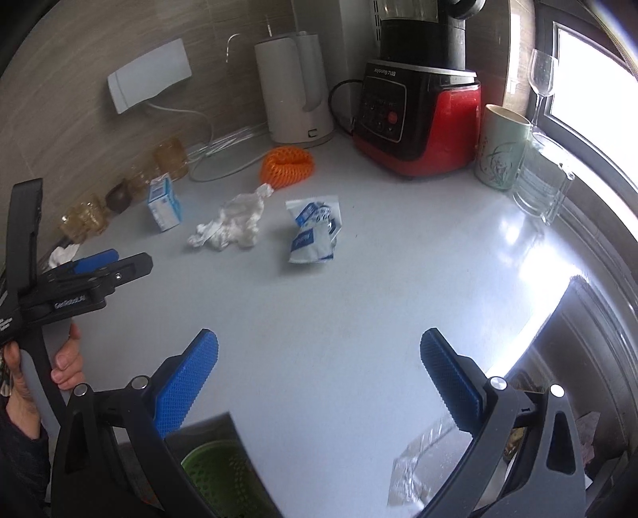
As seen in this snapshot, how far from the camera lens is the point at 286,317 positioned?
0.248 metres

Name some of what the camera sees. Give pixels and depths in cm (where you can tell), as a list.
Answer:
- ceramic cup (503, 152): 28.0 cm
- clear plastic scrap (419, 466)
- green mesh bin (211, 470)
- orange foam net (286, 164)
- upright blue-and-white milk box (164, 203): 34.0 cm
- squashed blue-and-white carton (313, 233): 26.7 cm

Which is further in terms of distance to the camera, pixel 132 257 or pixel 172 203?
pixel 172 203

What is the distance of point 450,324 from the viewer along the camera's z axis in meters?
0.217

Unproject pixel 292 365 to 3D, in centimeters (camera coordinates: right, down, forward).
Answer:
(-2.4, 9.6, 21.5)

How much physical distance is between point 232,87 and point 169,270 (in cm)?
46.4

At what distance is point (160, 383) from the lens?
65 millimetres

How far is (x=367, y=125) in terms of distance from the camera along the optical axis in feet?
1.236

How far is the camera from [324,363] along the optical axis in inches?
8.38

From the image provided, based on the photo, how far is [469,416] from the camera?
58 millimetres

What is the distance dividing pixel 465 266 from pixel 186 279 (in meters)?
0.356

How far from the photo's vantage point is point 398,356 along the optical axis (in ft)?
0.680

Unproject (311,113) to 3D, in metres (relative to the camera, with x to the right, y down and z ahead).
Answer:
(-0.013, -0.292, 0.419)

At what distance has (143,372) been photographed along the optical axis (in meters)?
0.217

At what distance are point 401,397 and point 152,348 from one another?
281 mm

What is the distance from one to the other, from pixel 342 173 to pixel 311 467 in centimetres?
40.9

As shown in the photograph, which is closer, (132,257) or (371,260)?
(132,257)

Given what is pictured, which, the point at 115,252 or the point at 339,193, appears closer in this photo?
the point at 115,252
